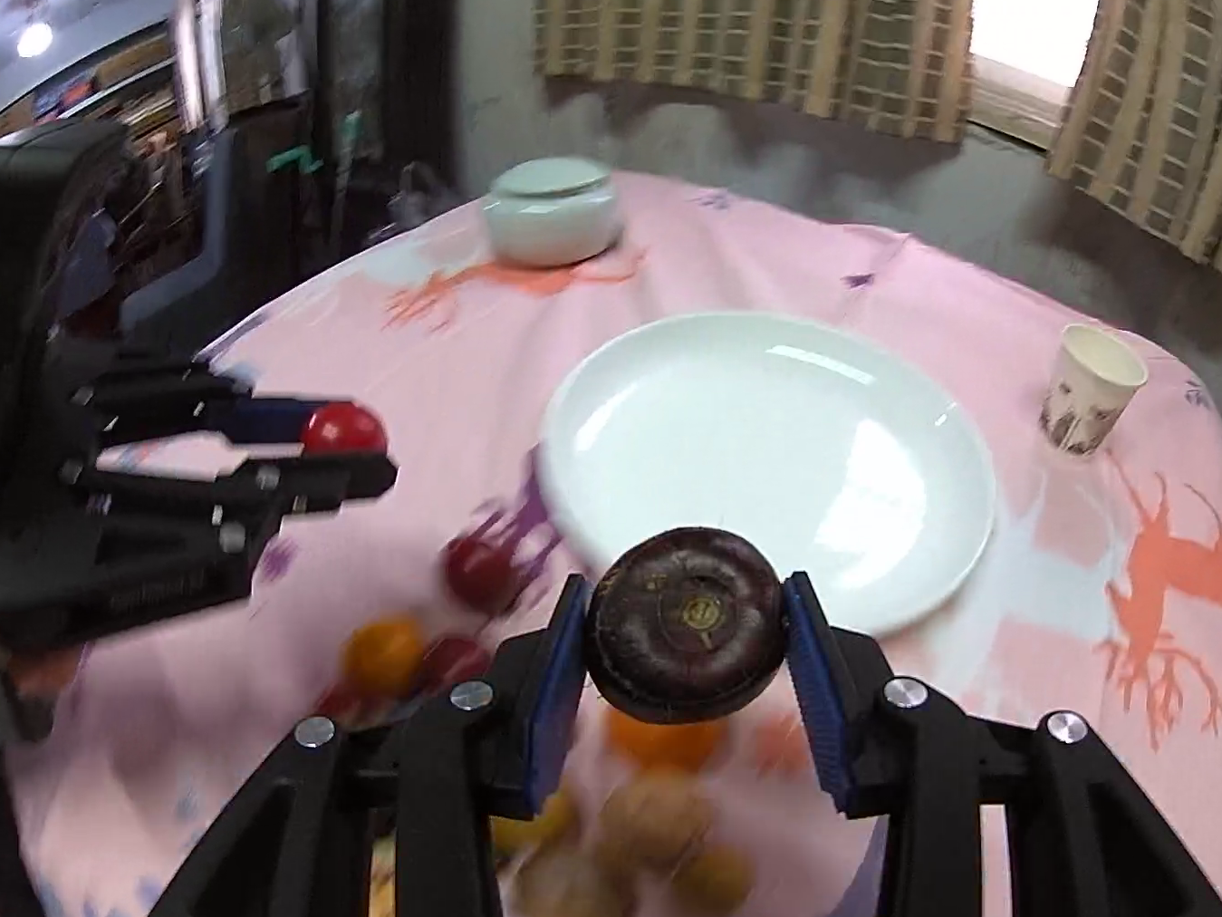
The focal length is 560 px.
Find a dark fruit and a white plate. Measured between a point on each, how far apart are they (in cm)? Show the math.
Dark fruit: at (686, 618), depth ≈ 10.3 cm
White plate: at (791, 434), depth ≈ 33.9 cm
Offset across the image ≈ 7.4 cm
Depth offset = 33.9 - 10.3 = 23.6 cm
Distance = sqrt(offset across the image^2 + depth offset^2) = sqrt(7.4^2 + 23.6^2) = 24.7 cm
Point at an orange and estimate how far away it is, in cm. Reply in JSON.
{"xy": [655, 745], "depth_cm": 18.0}
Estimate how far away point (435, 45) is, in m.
1.05
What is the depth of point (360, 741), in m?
0.06
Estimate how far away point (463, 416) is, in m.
0.34
